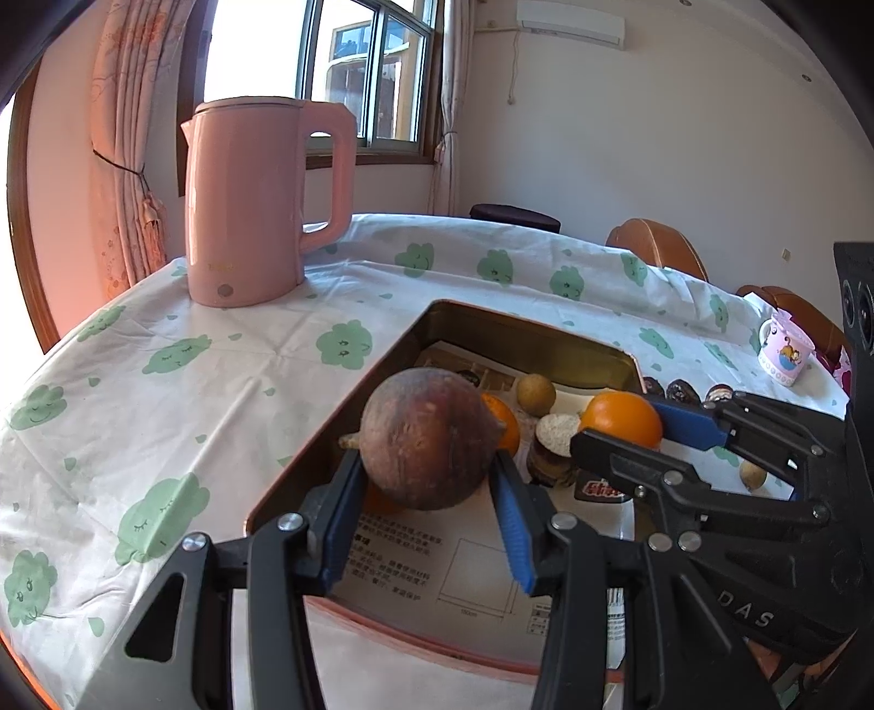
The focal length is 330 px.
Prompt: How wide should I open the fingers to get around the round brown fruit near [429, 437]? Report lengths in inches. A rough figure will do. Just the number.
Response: 2

